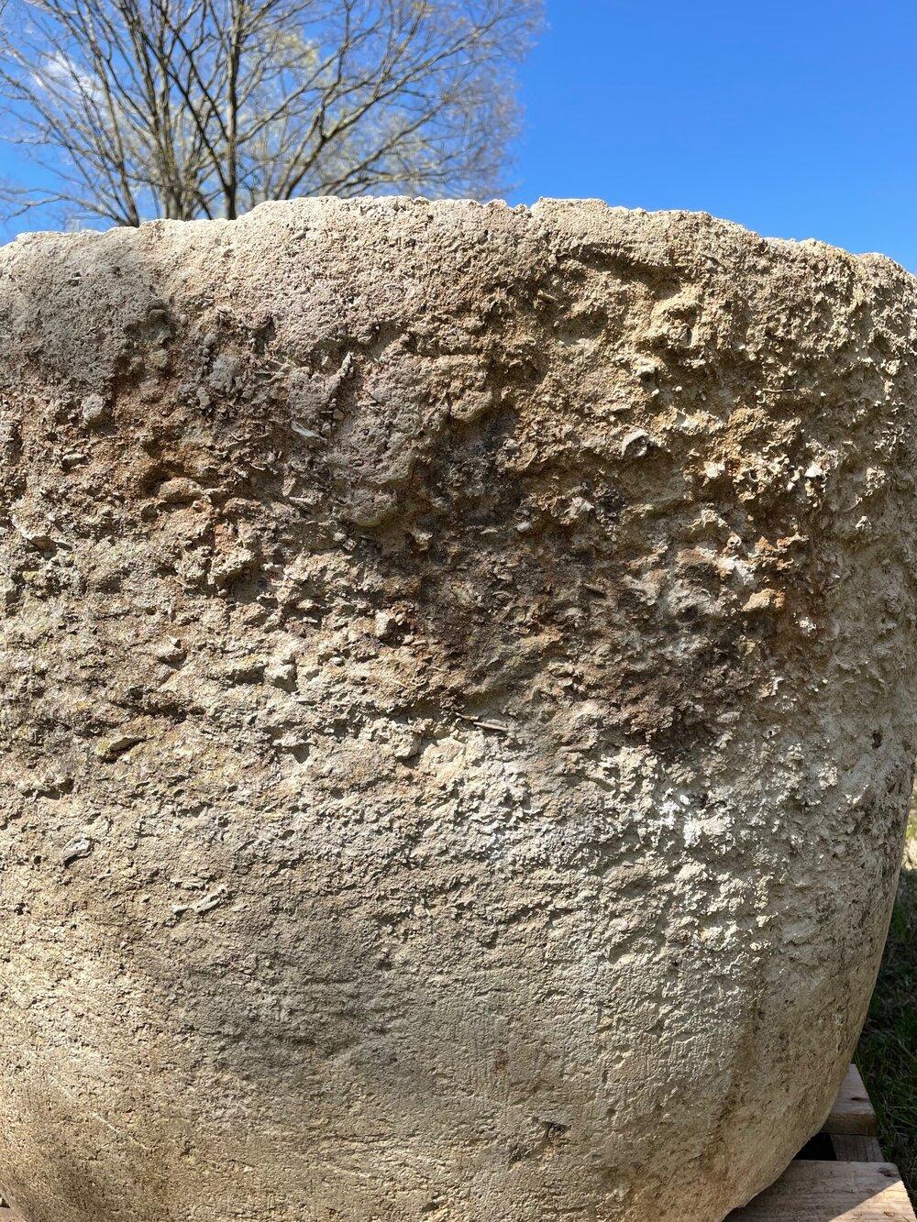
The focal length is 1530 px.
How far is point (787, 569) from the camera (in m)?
1.174
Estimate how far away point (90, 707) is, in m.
1.171
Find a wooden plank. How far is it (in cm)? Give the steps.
Position in the image: (853, 1108)
Edges: (850, 1136), (854, 1066)
Span in pixels = √((854 − 850)² + (1136 − 1066)²) = 70 px
Actual span ≈ 6.5 cm
Distance from the camera = focal length × actual span ÷ span in pixels = 1530 × 6.5 ÷ 70 = 142.1 cm
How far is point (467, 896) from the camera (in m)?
1.148
